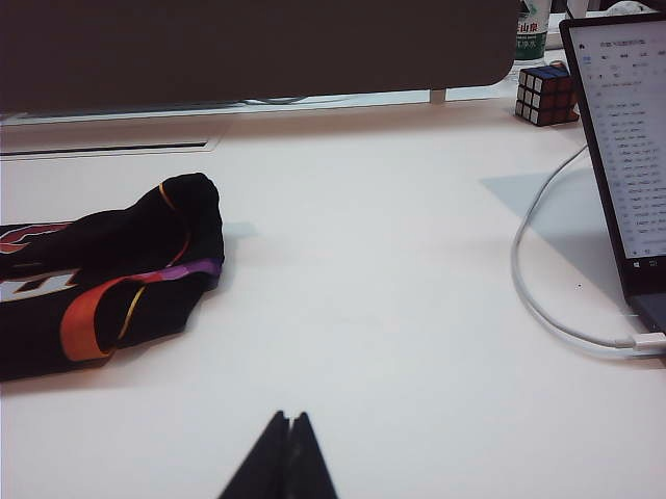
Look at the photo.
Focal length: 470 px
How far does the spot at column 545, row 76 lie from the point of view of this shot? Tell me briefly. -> About 564 mm.
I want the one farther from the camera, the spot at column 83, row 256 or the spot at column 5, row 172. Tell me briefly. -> The spot at column 5, row 172.
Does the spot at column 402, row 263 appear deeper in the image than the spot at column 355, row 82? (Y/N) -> N.
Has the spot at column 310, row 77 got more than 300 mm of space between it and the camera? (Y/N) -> Y.
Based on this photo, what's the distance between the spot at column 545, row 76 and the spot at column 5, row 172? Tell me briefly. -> roughly 667 mm
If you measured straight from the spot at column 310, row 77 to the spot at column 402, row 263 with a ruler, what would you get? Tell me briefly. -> That's roughly 412 mm.
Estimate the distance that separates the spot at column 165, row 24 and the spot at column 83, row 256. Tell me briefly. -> Looks like 411 mm.
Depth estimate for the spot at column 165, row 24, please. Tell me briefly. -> The depth is 646 mm.
